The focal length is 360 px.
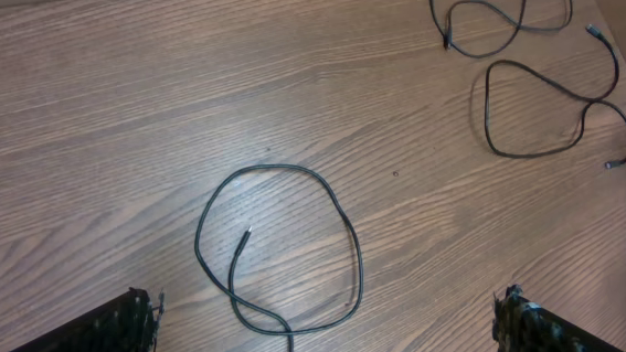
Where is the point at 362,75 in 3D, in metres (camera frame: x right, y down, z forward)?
(0.073, -0.146, 0.521)

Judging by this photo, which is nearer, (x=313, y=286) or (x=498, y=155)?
(x=313, y=286)

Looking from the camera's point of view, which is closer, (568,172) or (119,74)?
(119,74)

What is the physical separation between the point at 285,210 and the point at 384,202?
0.454ft

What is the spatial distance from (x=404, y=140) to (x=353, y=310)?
0.246 metres

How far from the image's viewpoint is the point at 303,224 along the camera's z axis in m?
0.452

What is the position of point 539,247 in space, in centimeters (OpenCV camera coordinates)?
(35.8, 11.4, 54.5)

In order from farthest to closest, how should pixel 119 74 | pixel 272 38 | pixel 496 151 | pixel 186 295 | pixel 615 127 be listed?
pixel 615 127
pixel 496 151
pixel 272 38
pixel 119 74
pixel 186 295

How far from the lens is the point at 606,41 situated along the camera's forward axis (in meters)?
0.692

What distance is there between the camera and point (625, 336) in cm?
55.5

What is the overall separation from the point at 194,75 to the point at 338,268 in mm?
301

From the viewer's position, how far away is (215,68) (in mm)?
465

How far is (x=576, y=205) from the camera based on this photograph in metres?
0.584

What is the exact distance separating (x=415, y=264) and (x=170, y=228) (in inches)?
12.40

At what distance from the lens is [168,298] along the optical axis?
1.293 ft

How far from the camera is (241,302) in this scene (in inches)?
16.18

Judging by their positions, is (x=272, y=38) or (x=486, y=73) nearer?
(x=272, y=38)

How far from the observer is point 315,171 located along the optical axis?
0.470 metres

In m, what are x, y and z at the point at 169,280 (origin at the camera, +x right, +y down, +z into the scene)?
(-0.157, 0.115, 0.398)

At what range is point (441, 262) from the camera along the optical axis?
493 millimetres

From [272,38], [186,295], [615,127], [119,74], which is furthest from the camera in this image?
[615,127]

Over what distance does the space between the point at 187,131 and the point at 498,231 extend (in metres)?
0.463

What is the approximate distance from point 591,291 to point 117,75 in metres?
0.758
